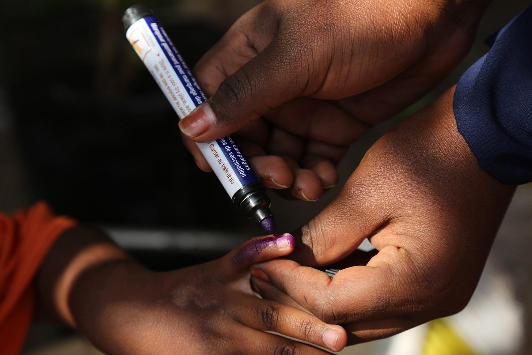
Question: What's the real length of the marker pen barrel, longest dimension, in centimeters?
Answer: Looks like 12.0 cm.

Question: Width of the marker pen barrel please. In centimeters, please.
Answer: 1.4 cm or so.

